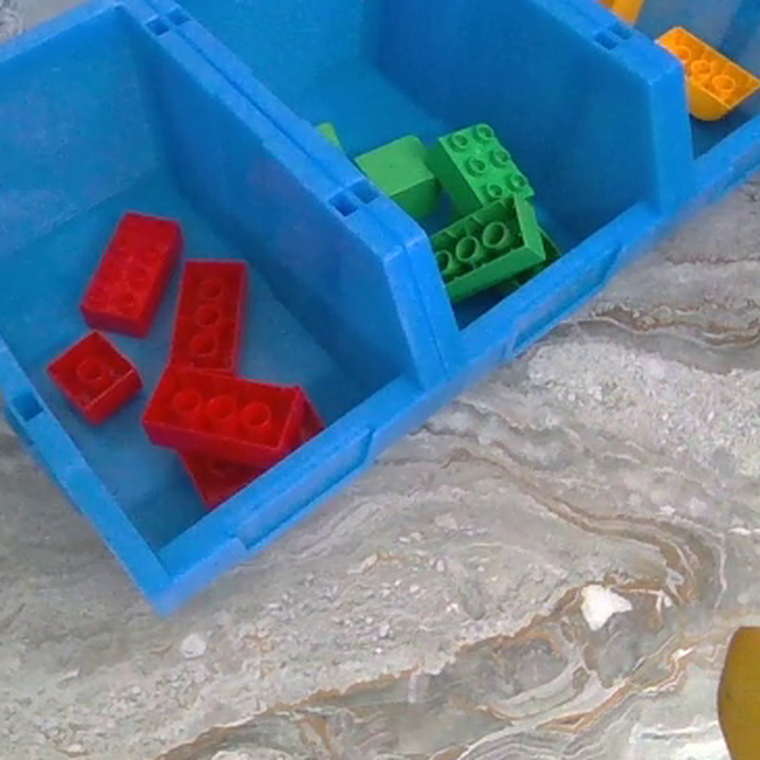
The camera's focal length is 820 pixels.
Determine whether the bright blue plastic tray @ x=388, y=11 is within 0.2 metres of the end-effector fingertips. no
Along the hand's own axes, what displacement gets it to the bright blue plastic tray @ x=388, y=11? 0.037 metres right, 0.057 metres up, 0.438 metres forward
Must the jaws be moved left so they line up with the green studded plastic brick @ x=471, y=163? no
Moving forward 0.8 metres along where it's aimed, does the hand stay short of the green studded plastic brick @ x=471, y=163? no
